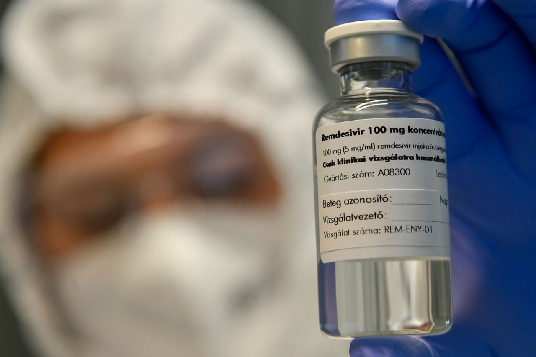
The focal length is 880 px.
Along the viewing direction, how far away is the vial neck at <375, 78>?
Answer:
0.192 meters
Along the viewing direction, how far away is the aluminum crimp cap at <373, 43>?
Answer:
0.186 meters
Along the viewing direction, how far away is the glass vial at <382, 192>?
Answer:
0.183 meters
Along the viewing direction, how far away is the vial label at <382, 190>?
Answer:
0.183 meters
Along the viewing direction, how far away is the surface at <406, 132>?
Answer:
0.185 meters
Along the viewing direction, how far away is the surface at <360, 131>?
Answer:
0.185 meters
